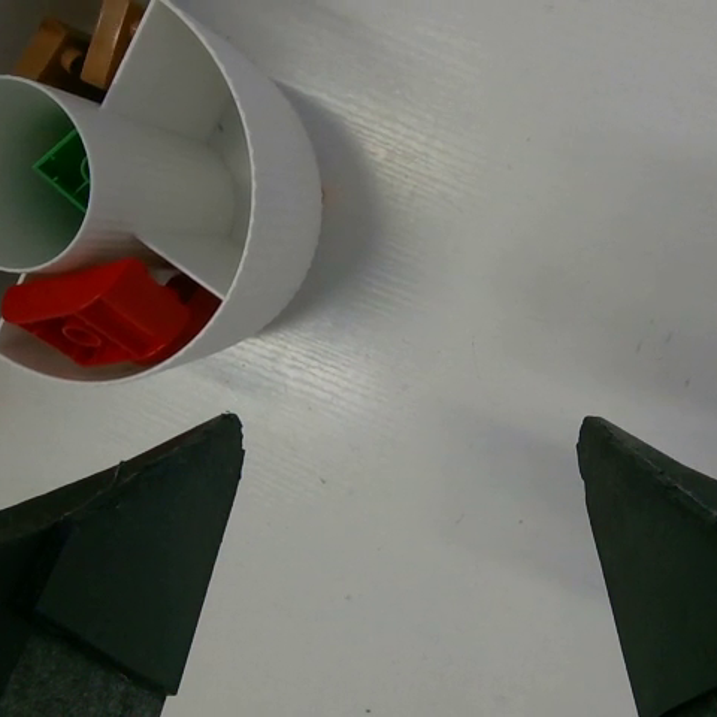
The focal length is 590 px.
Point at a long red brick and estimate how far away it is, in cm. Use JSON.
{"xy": [88, 315], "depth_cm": 19.4}
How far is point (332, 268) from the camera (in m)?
0.296
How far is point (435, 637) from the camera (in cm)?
32.0
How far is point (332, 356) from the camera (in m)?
0.304
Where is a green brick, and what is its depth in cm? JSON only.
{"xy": [66, 165], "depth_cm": 22.0}
